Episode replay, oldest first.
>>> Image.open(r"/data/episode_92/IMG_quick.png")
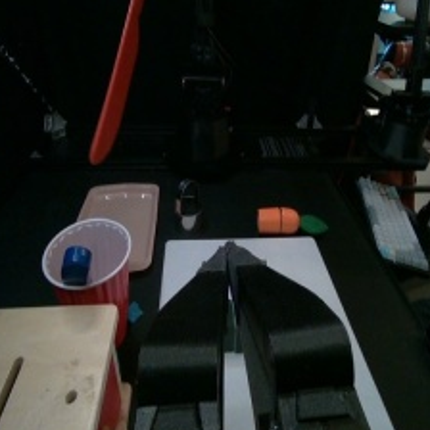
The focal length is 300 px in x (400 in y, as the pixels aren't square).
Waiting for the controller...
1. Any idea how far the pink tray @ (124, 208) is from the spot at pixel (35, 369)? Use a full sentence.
Taking depth into account, the pink tray @ (124, 208) and the spot at pixel (35, 369) are 41.3 cm apart.
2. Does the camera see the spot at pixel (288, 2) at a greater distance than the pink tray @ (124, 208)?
yes
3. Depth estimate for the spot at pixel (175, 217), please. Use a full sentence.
In this image, the depth of the spot at pixel (175, 217) is roughly 62.2 cm.
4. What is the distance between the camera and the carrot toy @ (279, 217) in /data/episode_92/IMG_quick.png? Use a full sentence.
The distance from the camera to the carrot toy @ (279, 217) in /data/episode_92/IMG_quick.png is 58.2 cm.
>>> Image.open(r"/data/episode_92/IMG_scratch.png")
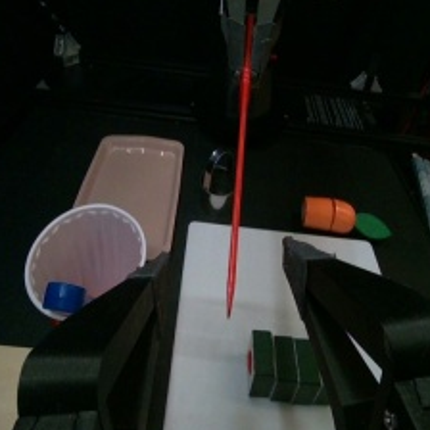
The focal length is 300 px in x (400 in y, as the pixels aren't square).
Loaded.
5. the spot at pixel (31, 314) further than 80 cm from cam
no
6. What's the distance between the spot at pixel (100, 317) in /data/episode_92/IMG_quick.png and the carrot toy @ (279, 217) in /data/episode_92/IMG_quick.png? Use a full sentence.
The segment joining the spot at pixel (100, 317) in /data/episode_92/IMG_quick.png and the carrot toy @ (279, 217) in /data/episode_92/IMG_quick.png has a length of 38.5 cm.
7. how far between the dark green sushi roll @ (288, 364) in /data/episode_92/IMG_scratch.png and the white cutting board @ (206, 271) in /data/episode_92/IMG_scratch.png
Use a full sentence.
As the crow flies, the dark green sushi roll @ (288, 364) in /data/episode_92/IMG_scratch.png to the white cutting board @ (206, 271) in /data/episode_92/IMG_scratch.png is 15.9 cm.
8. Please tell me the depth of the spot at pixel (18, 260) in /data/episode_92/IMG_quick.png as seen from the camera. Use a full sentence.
The spot at pixel (18, 260) in /data/episode_92/IMG_quick.png sits 53.4 cm from the camera.
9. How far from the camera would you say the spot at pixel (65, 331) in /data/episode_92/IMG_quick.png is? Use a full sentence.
The distance from the camera to the spot at pixel (65, 331) in /data/episode_92/IMG_quick.png comes out to 27.4 cm.
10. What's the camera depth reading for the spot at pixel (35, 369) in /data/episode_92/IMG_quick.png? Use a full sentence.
The camera sees the spot at pixel (35, 369) in /data/episode_92/IMG_quick.png at a depth of 24.7 cm.
